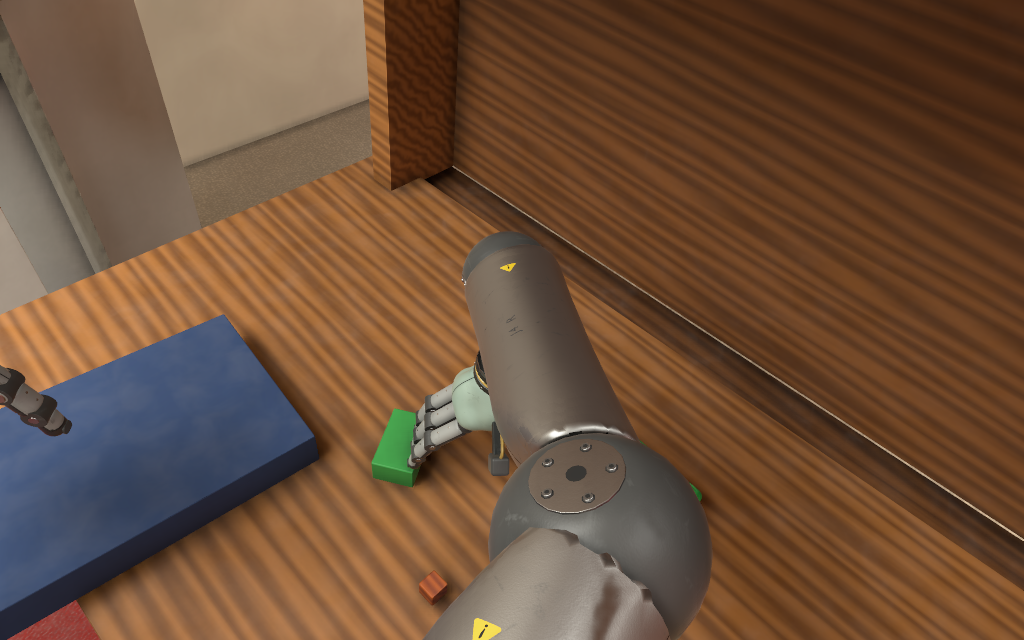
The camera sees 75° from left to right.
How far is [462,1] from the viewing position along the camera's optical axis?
3.466 ft

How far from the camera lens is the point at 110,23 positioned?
4.139ft

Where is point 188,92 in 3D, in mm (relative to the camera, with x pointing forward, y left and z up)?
(2394, 1154, 811)

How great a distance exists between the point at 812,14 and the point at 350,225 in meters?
0.730

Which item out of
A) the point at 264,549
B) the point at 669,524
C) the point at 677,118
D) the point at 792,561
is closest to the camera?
the point at 669,524

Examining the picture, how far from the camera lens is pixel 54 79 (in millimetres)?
1245

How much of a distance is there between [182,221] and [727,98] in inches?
51.81

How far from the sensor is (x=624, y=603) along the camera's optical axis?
24.8 centimetres

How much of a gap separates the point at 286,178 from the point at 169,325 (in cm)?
176.1

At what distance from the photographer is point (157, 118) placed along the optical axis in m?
1.427

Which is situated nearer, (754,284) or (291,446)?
(291,446)

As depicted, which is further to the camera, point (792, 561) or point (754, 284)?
point (754, 284)

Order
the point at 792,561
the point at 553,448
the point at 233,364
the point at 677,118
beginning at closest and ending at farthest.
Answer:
the point at 553,448 → the point at 792,561 → the point at 233,364 → the point at 677,118

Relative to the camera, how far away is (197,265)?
1.015 meters

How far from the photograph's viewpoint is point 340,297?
3.272 feet

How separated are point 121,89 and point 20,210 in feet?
1.508

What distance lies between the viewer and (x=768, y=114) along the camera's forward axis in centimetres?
80.0

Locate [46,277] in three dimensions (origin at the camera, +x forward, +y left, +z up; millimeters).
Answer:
(1682, 1166, 106)

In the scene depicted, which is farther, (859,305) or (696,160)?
(696,160)

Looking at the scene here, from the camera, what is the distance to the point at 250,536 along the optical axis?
73.4 cm

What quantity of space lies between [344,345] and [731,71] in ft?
2.008

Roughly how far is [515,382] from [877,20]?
581 millimetres

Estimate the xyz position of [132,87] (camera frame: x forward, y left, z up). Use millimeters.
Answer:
(1355, 766, 469)
